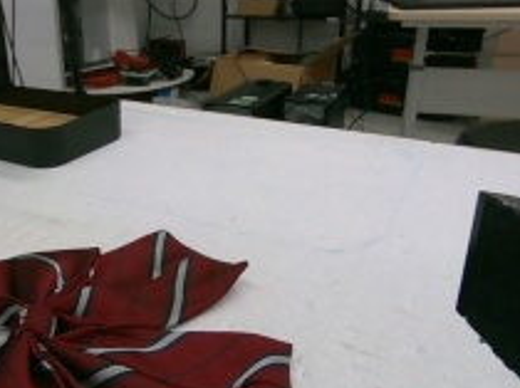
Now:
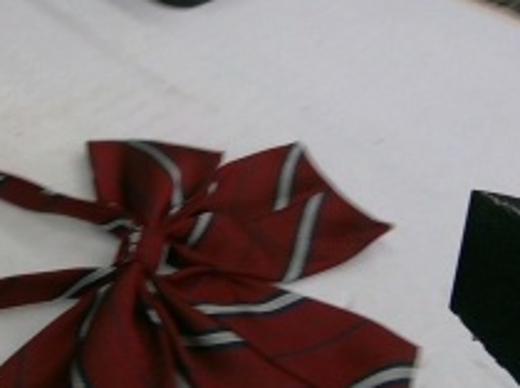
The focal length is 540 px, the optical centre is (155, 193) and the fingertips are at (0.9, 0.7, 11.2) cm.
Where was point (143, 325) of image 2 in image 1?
[37, 375]
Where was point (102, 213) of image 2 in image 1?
out of view
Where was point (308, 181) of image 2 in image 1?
[175, 253]
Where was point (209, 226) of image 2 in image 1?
[91, 297]
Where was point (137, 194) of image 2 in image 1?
[24, 288]
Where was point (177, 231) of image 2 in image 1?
[63, 305]
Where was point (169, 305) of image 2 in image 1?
[60, 356]
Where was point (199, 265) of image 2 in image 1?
[87, 326]
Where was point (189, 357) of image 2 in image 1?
out of view
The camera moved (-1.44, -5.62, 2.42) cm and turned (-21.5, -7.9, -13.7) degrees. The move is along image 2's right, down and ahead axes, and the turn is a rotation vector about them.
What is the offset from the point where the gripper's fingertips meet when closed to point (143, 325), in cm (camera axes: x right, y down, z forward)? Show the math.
In image 1: (37, 375)
Lens distortion: small
Without the rotation = (37, 375) rotated by (21.5, 7.9, 13.7) degrees = (103, 144)
Parallax in y = 144 - 325 = -181 px
Pixels from centre = 144 - 193 = -49 px
Depth = (focal length · move down - pixels from centre · move ahead) / parallax = (540 · (-5.62) - (-49) · 2.42) / (-181) = (-3034.8 - (-118.58)) / (-181) = -2916.22 / (-181) = 16.1 cm
Right of the camera = (x - centre x) · depth / focal length = (143 - 155) · 16.1 / 540 = -0.4 cm
Down from the camera = (y - centre y) · depth / focal length = (325 - 193) · 16.1 / 540 = 3.9 cm
From the fingertips = (right, down, depth) - fingertips = (-0.4, 3.9, 16.1) - (0.9, 0.7, 11.2) = (-1.3, 3.2, 4.9) cm
Between the fingers? no
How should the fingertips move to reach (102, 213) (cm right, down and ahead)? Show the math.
In image 1: out of view, so can't triangulate
Estimated depth ≈ 19.6 cm
Right of the camera = (x - centre x) · depth / focal length = (102 - 155) · 19.6 / 540 = -1.9 cm
Down from the camera = (y - centre y) · depth / focal length = (213 - 193) · 19.6 / 540 = 0.7 cm
From the fingertips = (right, down, depth) - fingertips = (-1.9, 0.7, 19.6) - (0.9, 0.7, 11.2) = (-2.8, 0.0, 8.4) cm
Between the fingers? no
